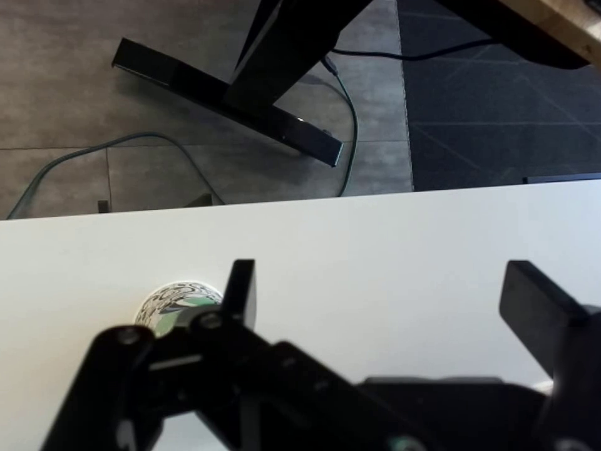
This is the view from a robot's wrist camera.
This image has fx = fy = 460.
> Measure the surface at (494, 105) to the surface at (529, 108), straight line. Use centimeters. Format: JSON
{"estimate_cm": 16.3}
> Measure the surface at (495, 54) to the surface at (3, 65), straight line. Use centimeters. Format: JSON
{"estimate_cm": 154.8}
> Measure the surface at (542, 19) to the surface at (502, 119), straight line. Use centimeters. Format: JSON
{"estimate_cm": 127.0}
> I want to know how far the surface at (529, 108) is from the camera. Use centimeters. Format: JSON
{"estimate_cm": 171.3}
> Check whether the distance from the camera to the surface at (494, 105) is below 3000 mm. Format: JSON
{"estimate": true}
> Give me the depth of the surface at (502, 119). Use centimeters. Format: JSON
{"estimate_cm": 166.6}
